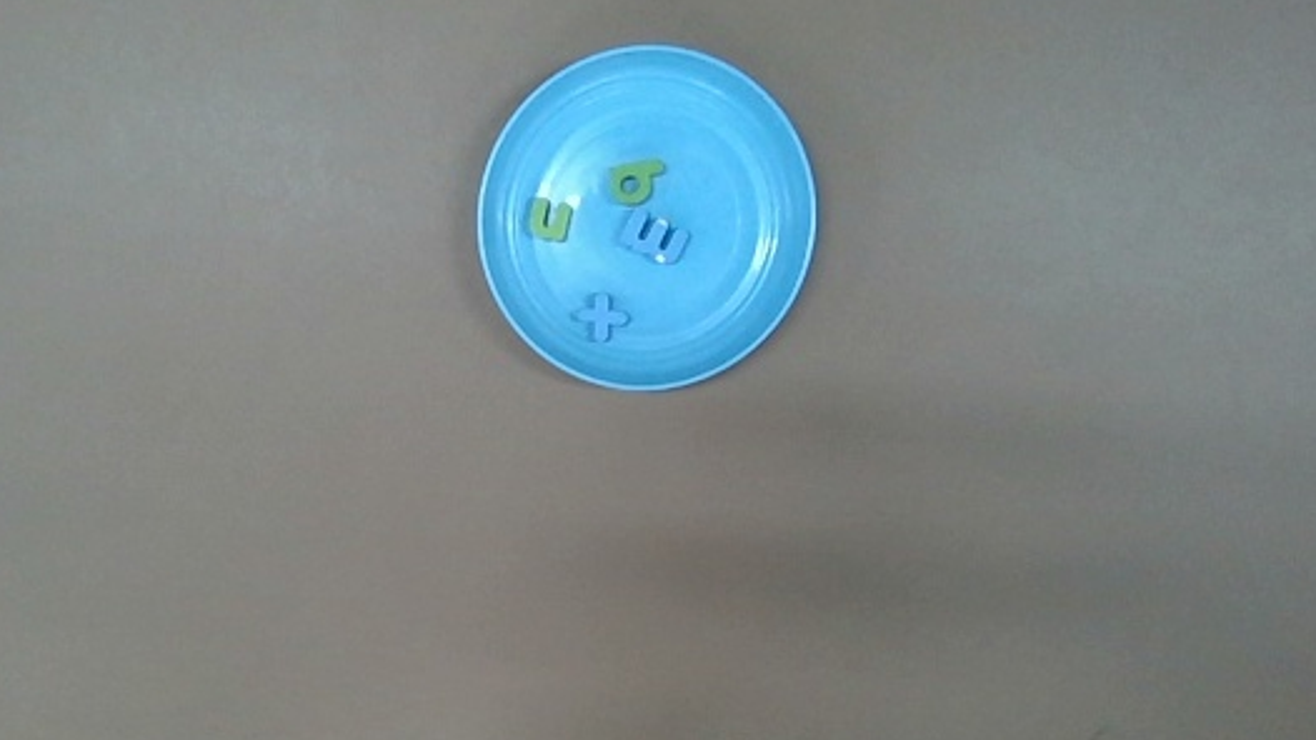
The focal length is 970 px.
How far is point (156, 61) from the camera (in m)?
0.589
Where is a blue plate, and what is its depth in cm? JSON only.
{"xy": [651, 181], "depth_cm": 58.8}
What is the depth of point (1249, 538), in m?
0.622
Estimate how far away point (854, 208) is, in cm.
59.1
